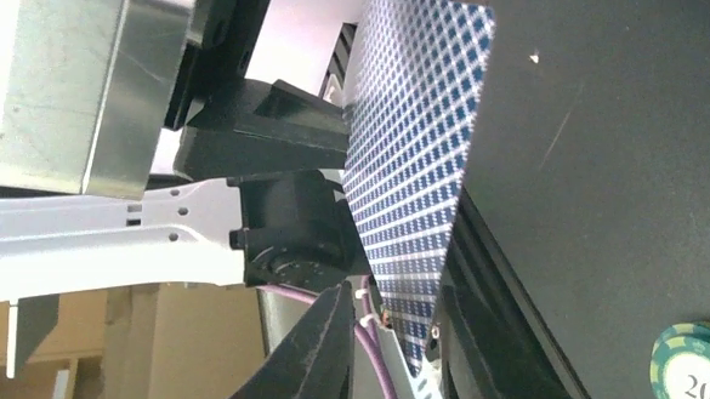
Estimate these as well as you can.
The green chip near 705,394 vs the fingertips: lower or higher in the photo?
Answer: lower
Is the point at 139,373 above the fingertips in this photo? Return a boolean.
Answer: false
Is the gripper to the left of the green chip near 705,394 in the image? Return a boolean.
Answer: true
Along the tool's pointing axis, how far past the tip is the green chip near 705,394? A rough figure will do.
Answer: about 5 centimeters
